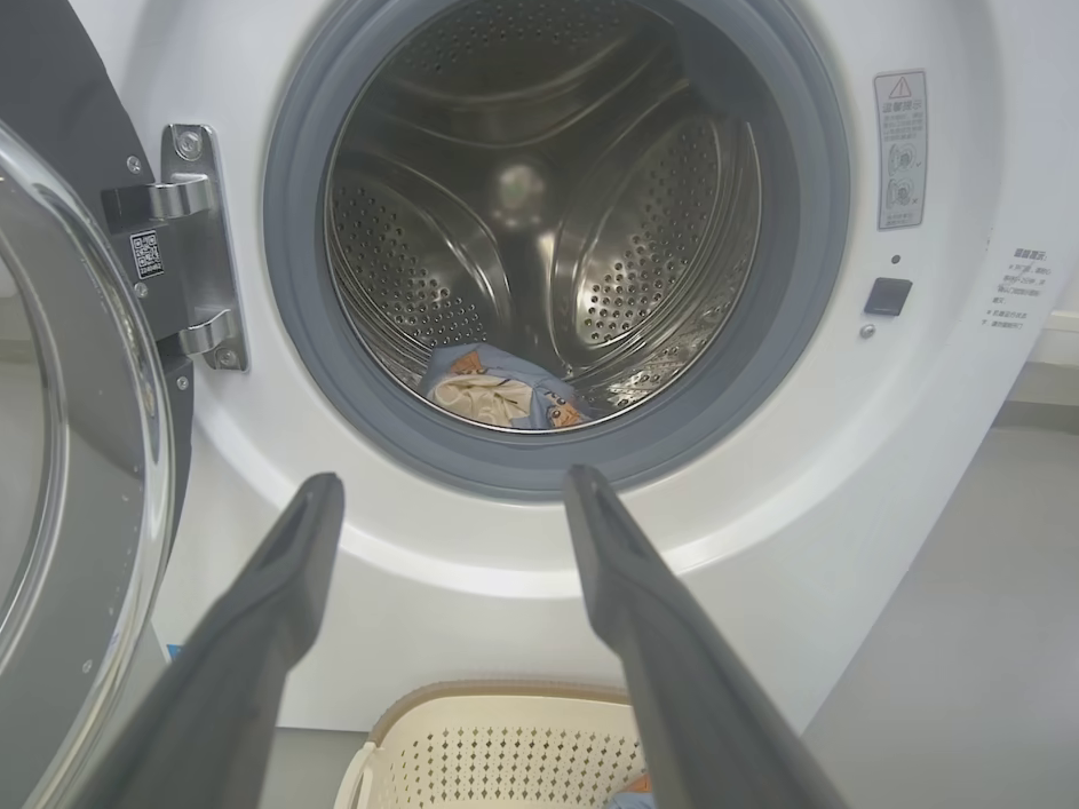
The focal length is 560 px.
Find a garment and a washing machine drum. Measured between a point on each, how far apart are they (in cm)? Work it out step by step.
Garment: pixel (492, 387), depth ≈ 53.1 cm
Washing machine drum: pixel (563, 177), depth ≈ 62.3 cm
Gap across the image ≈ 25.7 cm
Depth gap = 62.3 − 53.1 = 9.2 cm
Distance = √(gap across the image² + depth gap²) = √(25.7² + 9.2²) = 27.3 cm
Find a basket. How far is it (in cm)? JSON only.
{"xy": [497, 744], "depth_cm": 47.4}
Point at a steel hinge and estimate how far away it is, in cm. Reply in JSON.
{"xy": [176, 261], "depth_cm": 28.9}
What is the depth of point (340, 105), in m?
0.281
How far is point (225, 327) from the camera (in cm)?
33.8
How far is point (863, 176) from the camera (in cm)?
30.0
